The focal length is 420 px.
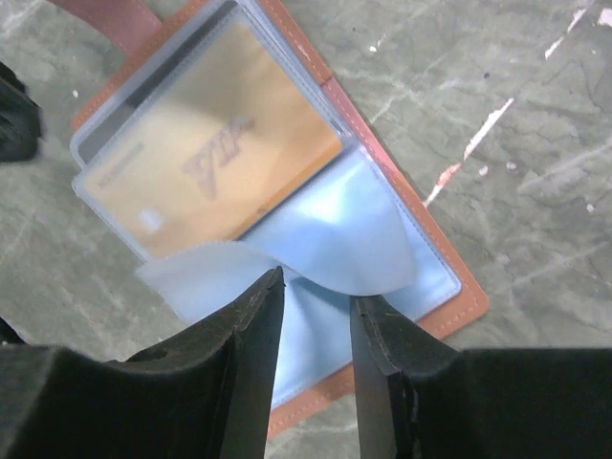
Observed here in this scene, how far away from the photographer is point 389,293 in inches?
5.69

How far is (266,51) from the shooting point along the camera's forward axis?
0.138 m

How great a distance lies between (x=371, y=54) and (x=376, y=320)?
0.329 ft

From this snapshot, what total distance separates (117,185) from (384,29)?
11.4 cm

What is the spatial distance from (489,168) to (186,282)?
120 millimetres

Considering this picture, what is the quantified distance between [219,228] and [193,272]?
0.072ft

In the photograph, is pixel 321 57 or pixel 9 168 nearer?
pixel 321 57

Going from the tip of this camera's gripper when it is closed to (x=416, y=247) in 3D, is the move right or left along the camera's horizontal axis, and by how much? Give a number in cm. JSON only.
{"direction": "right", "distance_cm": 3.5}

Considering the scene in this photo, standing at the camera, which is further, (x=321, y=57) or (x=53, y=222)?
(x=53, y=222)

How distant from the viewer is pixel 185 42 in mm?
150

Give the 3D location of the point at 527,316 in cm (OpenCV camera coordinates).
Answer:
(7.8, 3.0, 14.1)

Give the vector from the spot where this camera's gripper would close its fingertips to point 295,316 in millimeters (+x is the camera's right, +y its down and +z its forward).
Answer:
(-7, 15, 7)

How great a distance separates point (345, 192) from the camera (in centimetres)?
14.4

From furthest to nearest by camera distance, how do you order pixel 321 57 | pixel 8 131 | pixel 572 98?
pixel 321 57 → pixel 572 98 → pixel 8 131

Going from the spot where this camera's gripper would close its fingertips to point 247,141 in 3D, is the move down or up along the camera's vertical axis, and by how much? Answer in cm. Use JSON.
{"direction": "up", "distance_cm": 4.9}

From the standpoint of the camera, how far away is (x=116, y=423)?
43 mm

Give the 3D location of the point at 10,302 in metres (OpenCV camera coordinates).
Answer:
(-0.147, 0.036, 0.214)

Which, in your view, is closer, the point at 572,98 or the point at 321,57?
the point at 572,98

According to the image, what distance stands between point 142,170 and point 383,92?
3.66 inches

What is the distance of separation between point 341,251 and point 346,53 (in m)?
0.073

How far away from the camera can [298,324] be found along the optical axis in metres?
0.157

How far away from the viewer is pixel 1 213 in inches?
8.24

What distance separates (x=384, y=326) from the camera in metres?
0.090

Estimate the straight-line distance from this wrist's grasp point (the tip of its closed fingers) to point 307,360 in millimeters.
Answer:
33

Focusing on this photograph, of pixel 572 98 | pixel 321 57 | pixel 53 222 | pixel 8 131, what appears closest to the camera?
pixel 8 131

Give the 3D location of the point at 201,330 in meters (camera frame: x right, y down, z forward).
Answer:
(-0.022, 0.022, 0.091)

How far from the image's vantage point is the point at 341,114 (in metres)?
0.152
